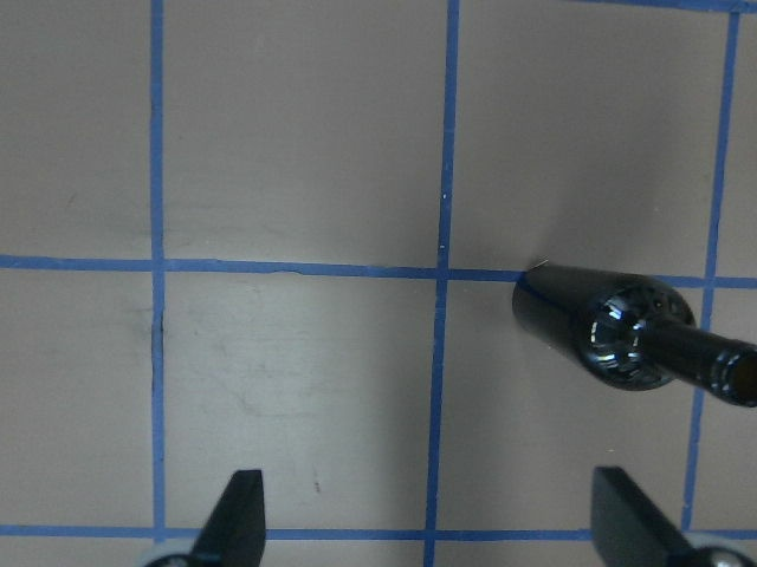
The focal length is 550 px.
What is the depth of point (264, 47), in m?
0.450
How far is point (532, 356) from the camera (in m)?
0.489
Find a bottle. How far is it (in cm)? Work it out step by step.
Pixel: (621, 324)
Opposite edges: (629, 388), (645, 276)
Size in the image = sqrt((645 - 629)^2 + (388 - 276)^2) = 113 px
Physical size: about 6.9 cm
Depth = focal length * physical size / size in the image = 550 * 6.9 / 113 = 33.6 cm
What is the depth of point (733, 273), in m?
0.492
